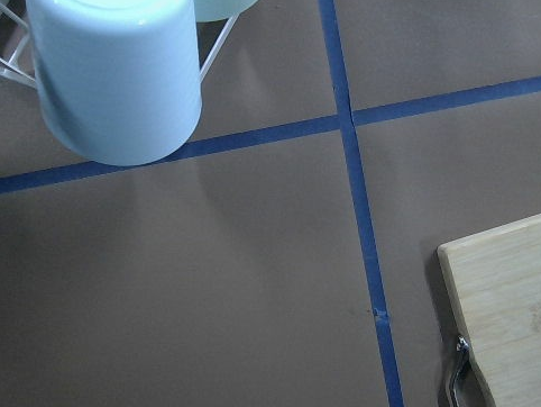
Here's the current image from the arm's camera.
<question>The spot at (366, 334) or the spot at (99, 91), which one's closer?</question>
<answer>The spot at (99, 91)</answer>
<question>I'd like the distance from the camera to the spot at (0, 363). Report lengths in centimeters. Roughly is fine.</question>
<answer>~34 centimetres</answer>
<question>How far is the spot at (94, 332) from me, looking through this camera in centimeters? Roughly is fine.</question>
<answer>~34 centimetres</answer>
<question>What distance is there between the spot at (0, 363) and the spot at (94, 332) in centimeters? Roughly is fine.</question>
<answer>~6 centimetres</answer>
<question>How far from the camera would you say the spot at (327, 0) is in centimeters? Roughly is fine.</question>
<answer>~34 centimetres</answer>
